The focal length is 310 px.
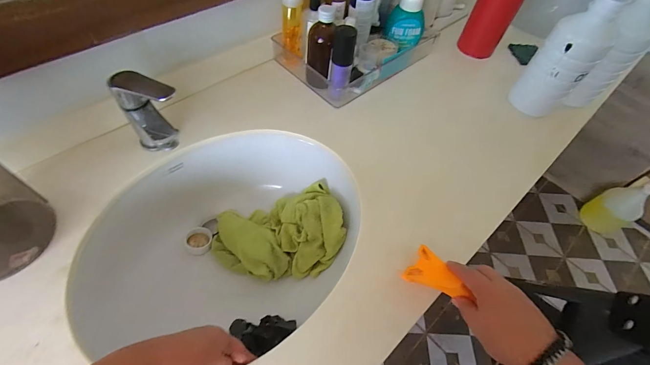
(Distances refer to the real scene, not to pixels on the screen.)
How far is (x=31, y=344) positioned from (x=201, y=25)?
0.52 metres

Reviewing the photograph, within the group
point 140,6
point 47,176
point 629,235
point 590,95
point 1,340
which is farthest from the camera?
point 629,235

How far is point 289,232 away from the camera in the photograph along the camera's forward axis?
0.56 m

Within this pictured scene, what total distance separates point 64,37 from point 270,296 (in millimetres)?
456

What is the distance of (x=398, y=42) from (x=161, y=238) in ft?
1.98

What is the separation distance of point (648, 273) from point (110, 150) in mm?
1949

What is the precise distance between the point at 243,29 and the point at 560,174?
1510 mm

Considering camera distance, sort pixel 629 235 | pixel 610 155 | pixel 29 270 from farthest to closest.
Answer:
pixel 629 235
pixel 610 155
pixel 29 270

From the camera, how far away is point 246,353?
0.35 m

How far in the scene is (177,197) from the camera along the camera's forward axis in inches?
21.49

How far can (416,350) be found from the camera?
1096mm

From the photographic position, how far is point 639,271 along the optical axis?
4.336 feet

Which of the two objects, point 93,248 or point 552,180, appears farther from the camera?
point 552,180

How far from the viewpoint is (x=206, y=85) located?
584mm

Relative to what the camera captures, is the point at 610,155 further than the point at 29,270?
Yes

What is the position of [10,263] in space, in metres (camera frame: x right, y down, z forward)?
(-0.387, 0.100, 0.376)

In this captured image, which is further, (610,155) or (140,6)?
(610,155)

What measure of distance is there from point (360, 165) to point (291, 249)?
0.21 m

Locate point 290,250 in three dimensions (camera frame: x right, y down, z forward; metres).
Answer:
(-0.062, 0.121, 0.547)

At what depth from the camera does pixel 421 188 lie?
57.8cm

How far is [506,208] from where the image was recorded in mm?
498

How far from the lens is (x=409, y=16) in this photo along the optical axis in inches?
24.57

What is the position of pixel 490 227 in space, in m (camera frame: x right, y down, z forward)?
(0.261, 0.071, 0.480)
